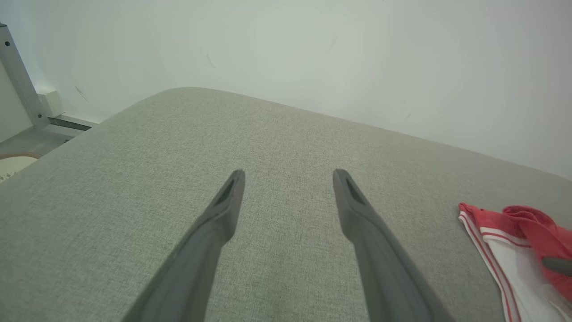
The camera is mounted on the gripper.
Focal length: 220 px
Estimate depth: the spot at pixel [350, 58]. I'd estimate 0.564 m.
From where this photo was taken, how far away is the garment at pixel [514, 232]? I'd say 0.229 m.
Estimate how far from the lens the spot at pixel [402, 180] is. Maybe 0.307 m.
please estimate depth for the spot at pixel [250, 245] It's 0.203 m away.
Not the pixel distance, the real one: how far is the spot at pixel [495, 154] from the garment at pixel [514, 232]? The distance is about 0.594 m.
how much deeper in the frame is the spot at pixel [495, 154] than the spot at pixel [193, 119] by 0.298 m
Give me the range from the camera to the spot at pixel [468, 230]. Estimated at 0.252 m.
